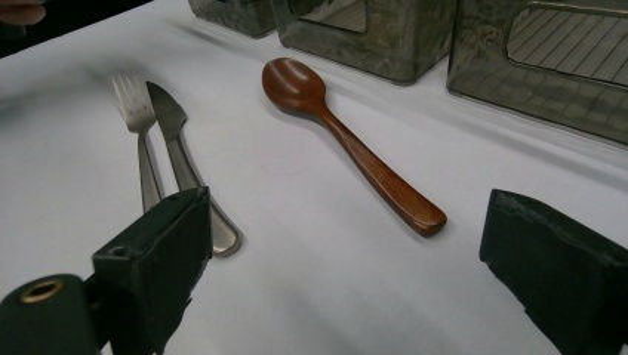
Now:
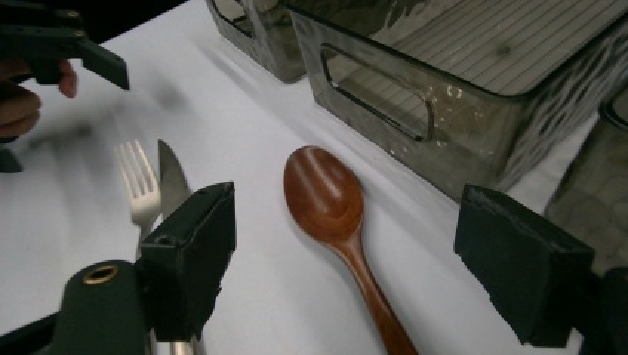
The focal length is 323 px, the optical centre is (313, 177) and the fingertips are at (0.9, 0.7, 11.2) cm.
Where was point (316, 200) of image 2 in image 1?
[289, 86]
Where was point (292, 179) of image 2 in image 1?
[269, 79]
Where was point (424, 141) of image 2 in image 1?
[364, 35]
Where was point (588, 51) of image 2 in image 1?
out of view
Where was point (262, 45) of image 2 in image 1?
[236, 4]
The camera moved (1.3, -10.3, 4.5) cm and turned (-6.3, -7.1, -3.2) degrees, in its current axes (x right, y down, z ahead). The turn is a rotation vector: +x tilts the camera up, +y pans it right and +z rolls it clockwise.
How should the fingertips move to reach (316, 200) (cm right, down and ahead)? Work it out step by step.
Match in image 1: (289, 86)
Lens distortion: small
Without the rotation = (289, 86) rotated by (6.3, 7.1, 3.2) degrees = (335, 46)
Parallax in y = 46 - 200 = -154 px
Pixels from centre = 46 - 177 = -131 px
Depth = (focal length * move down - pixels from centre * move ahead) / parallax = (323 * (-10.3) - (-131) * 4.5) / (-154) = (-3326.9 - (-589.5)) / (-154) = -2737.4 / (-154) = 17.8 cm
Right of the camera = (x - centre x) * depth / focal length = (316 - 313) * 17.8 / 323 = 0.2 cm
Down from the camera = (y - centre y) * depth / focal length = (200 - 177) * 17.8 / 323 = 1.3 cm
From the fingertips = (right, down, depth) - fingertips = (0.2, 1.3, 17.8) - (0.9, 0.7, 11.2) = (-0.7, 0.6, 6.6) cm
Between the fingers? no
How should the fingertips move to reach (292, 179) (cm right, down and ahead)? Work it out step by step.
Match in image 1: (269, 79)
Lens distortion: small
Without the rotation = (269, 79) rotated by (6.3, 7.1, 3.2) degrees = (315, 38)
Parallax in y = 38 - 179 = -141 px
Pixels from centre = 38 - 177 = -139 px
Depth = (focal length * move down - pixels from centre * move ahead) / parallax = (323 * (-10.3) - (-139) * 4.5) / (-141) = (-3326.9 - (-625.5)) / (-141) = -2701.4 / (-141) = 19.2 cm
Right of the camera = (x - centre x) * depth / focal length = (292 - 313) * 19.2 / 323 = -1.2 cm
Down from the camera = (y - centre y) * depth / focal length = (179 - 177) * 19.2 / 323 = 0.1 cm
From the fingertips = (right, down, depth) - fingertips = (-1.2, 0.1, 19.2) - (0.9, 0.7, 11.2) = (-2.1, -0.6, 8.0) cm
Between the fingers? no
